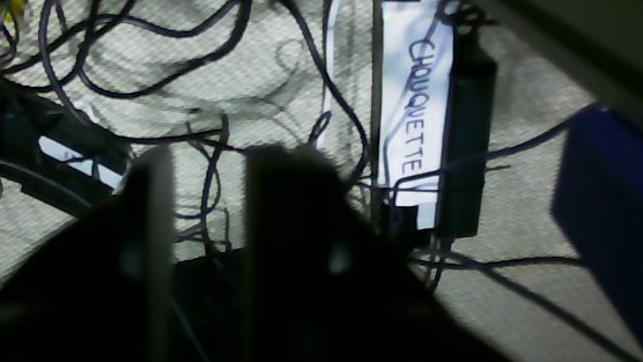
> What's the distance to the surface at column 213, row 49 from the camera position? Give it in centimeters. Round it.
The surface at column 213, row 49 sits about 65 centimeters away.
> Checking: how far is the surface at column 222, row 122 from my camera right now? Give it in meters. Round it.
Approximately 0.69 meters.
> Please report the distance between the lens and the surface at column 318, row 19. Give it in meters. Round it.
Approximately 0.64 meters.
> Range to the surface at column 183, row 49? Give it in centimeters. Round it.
Looks like 65 centimeters.
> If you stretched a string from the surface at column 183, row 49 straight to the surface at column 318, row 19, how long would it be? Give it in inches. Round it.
Roughly 6 inches.
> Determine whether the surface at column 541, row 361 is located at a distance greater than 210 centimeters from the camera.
no
